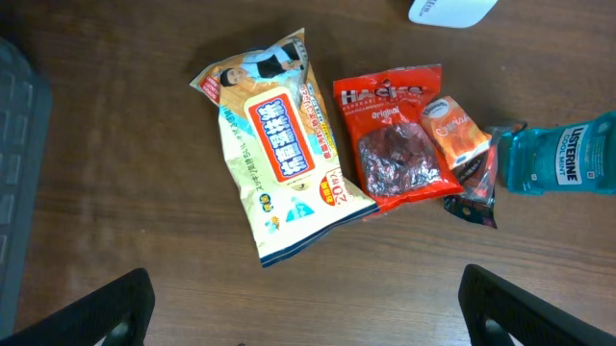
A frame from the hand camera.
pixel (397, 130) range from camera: 328 millimeters
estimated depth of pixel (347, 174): 363 millimeters
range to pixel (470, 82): 387 millimeters
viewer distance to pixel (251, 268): 344 millimeters
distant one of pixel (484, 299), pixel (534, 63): Pixel (534, 63)
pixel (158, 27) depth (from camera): 354 millimeters
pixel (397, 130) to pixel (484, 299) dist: 262 millimeters
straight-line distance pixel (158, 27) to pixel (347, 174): 275 millimeters
